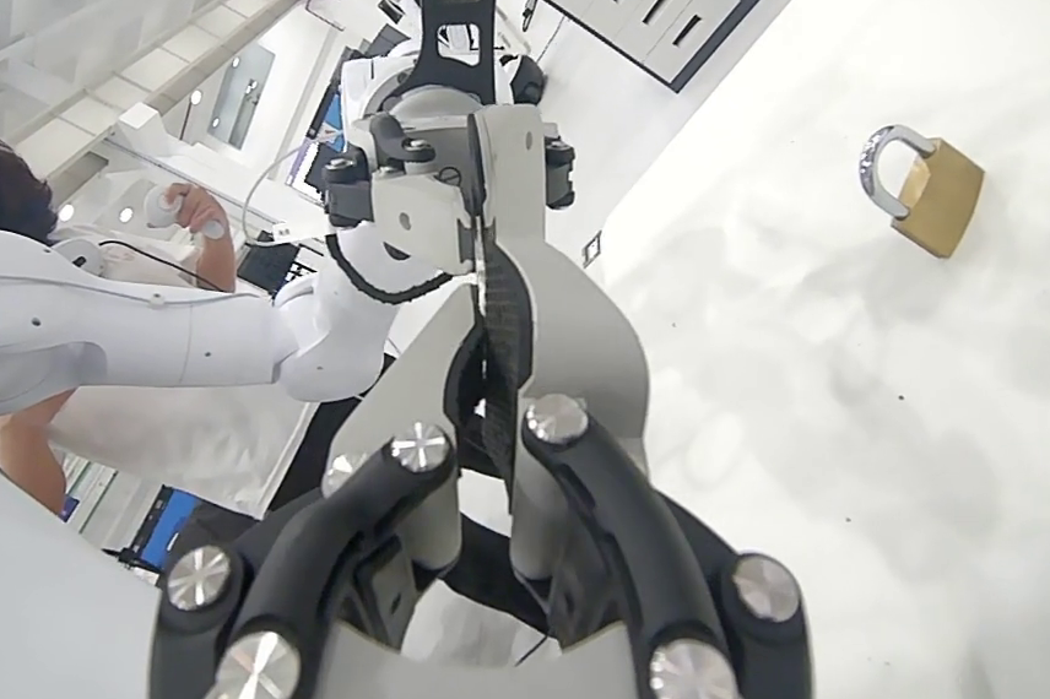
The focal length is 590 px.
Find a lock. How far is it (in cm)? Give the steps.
Pixel: (927, 191)
Edge pixels: (892, 224), (946, 142)
Apparent span = sqrt((946 - 892)^2 + (224 - 142)^2) = 98 px
Real span ≈ 4.5 cm
Distance = focal length * real span / apparent span = 590 * 4.5 / 98 = 27.1 cm
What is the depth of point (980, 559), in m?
0.194
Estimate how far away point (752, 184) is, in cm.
41.8
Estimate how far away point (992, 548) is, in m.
0.193
